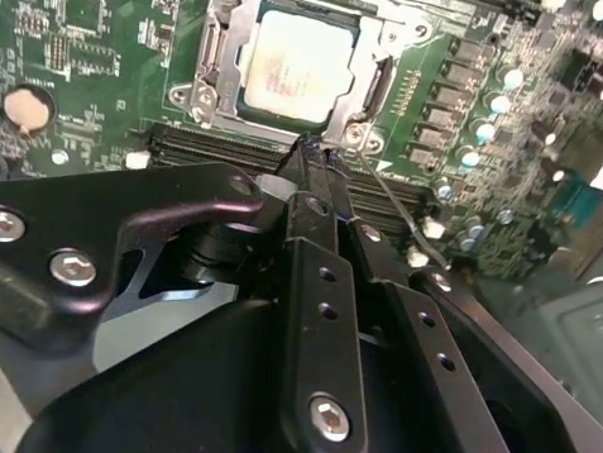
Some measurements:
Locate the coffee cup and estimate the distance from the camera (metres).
I don't see the coffee cup anywhere in the frame.
